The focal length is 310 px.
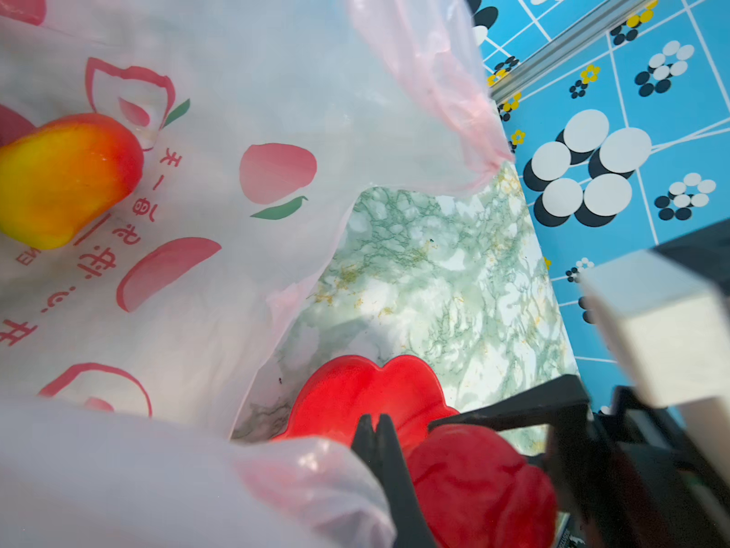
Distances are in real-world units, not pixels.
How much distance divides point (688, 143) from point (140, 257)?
787 millimetres

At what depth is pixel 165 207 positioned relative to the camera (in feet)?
0.74

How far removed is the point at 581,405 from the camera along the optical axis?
0.464ft

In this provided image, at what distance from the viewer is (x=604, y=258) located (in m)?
0.61

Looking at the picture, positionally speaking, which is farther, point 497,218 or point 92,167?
point 497,218

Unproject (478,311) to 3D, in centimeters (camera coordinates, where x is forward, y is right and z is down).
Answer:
(45.5, 17.0, 5.1)

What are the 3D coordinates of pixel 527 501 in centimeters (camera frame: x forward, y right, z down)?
(11.5, 5.9, 7.7)

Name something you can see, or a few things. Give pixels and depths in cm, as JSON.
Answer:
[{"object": "mango", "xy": [58, 175], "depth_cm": 16.3}]

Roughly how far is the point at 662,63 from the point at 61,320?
84.5 cm

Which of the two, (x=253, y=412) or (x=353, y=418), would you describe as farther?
(x=353, y=418)

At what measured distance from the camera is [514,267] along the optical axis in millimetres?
553

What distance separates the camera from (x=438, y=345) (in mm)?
385

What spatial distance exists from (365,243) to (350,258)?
29mm

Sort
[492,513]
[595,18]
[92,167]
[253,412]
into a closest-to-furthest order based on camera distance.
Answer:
[492,513] → [92,167] → [253,412] → [595,18]

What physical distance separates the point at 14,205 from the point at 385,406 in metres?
0.28

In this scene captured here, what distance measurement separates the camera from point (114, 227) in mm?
206

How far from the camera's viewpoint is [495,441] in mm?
130

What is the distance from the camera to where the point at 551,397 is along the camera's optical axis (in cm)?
14.8
